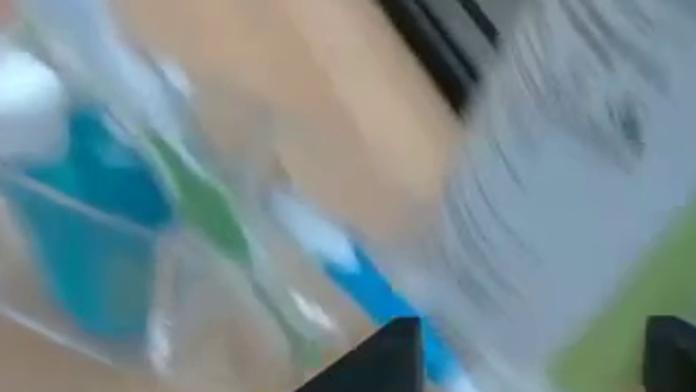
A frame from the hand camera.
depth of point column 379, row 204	34.1 centimetres
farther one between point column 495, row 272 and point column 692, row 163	Point column 495, row 272
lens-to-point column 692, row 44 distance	14.6 centimetres
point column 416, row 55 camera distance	43.0 centimetres
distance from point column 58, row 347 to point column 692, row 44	22.3 centimetres
